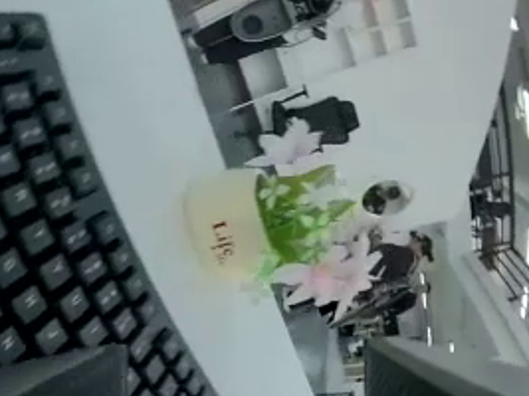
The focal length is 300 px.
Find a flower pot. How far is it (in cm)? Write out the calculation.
Pixel: (220, 204)
Edge pixels: (220, 173), (232, 279)
Size in the image = √((232 - 220)² + (279 - 173)²) = 107 px
Actual size ≈ 11.1 cm
Depth = focal length × actual size / size in the image = 300 × 11.1 / 107 = 31.1 cm
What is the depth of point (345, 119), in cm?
262.1
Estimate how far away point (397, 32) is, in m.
2.288
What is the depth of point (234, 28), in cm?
193.4
